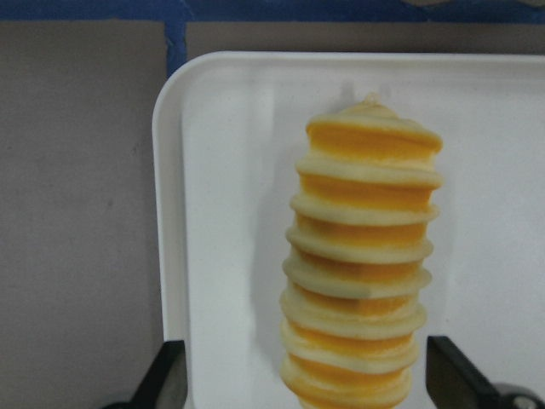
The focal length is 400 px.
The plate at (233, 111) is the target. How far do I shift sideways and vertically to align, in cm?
Left: 3.1 centimeters, up: 9.8 centimeters
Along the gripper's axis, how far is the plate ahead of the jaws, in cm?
Approximately 3.9 centimeters
